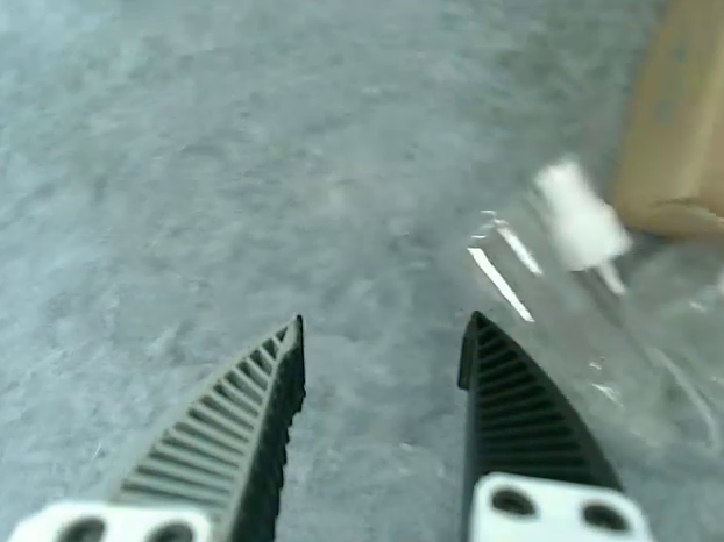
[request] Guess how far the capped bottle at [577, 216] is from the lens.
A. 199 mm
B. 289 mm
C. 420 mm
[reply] A.
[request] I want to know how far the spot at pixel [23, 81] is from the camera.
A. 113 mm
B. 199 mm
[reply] B.
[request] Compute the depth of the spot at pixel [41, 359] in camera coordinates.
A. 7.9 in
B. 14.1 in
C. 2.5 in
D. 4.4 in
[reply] A.
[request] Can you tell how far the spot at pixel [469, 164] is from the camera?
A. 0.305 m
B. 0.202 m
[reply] B.
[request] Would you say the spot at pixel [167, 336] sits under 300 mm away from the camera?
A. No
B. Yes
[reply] B.
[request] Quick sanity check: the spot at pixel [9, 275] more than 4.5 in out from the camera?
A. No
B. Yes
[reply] B.
